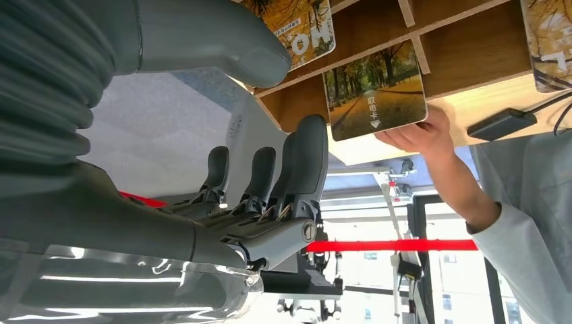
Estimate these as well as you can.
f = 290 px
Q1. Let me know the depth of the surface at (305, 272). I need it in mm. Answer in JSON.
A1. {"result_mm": 928}

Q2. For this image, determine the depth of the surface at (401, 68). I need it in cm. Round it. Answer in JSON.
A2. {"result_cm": 16}

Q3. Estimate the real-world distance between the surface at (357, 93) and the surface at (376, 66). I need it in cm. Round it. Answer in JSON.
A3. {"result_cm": 2}

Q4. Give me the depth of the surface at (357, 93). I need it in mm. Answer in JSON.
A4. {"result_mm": 163}

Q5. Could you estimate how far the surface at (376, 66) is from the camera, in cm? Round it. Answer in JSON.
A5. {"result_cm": 16}

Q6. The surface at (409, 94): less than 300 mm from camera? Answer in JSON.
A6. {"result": true}

